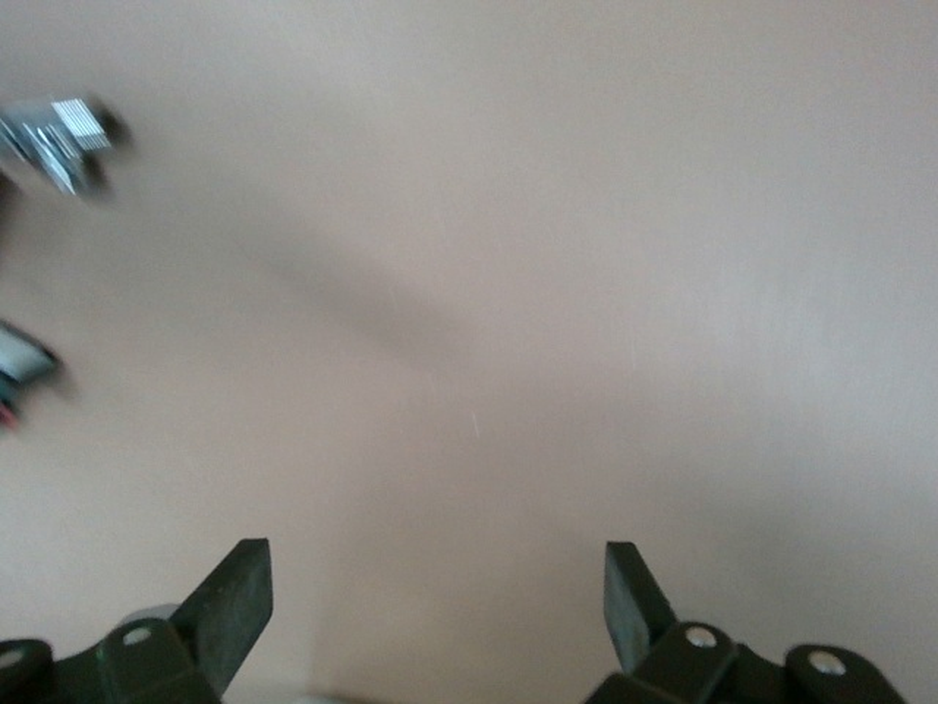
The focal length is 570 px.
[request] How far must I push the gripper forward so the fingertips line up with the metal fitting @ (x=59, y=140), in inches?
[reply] Approx. 5.3 inches
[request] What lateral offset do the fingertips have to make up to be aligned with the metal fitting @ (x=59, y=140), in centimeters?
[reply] Left: 19.8 centimeters
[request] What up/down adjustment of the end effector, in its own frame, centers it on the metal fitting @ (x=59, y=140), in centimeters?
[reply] Up: 16.1 centimeters
